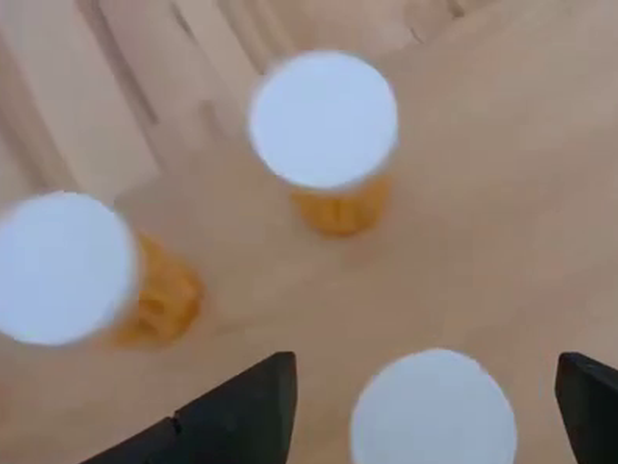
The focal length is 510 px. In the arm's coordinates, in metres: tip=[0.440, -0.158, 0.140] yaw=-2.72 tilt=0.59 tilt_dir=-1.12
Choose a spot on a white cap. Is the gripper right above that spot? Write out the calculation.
White cap: at (431, 421)
Going straight down, the gripper lands at: (425, 378)
Offset right in the image ≈ 0.001 m
Offset up in the image ≈ -0.012 m
Image right, in the arm's axes = (cos(yaw), sin(yaw)) = (cos(-2.72), sin(-2.72)) = (-0.912, -0.409)
Image up, in the arm's axes = (-sin(yaw), cos(yaw)) = (0.409, -0.912)
Move = offset right × image right + offset up × image up = 0.001 × (-0.912, -0.409) + (-0.012) × (0.409, -0.912) = (-0.006, 0.011) m
New position = tip + move = (0.440, -0.158) + (-0.006, 0.011) = (0.434, -0.147) m
Length of the move = √((-0.006)² + 0.011²) = 0.013 m
Lined up (within 0.02 m)? 0.013 < 0.02, so yes
